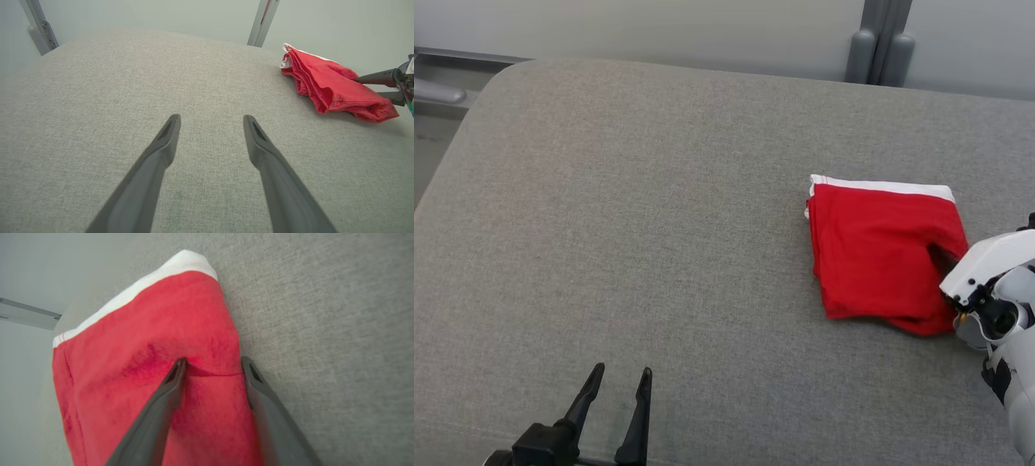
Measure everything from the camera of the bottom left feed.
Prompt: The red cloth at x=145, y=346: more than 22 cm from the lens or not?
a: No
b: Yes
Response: a

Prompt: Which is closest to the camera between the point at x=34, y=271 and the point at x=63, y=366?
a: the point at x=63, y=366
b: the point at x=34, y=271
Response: a

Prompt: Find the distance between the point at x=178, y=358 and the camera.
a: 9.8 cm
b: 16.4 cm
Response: a

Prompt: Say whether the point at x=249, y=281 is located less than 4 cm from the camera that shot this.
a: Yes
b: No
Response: b

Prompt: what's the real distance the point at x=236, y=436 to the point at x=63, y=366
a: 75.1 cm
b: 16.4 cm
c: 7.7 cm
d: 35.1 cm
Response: b

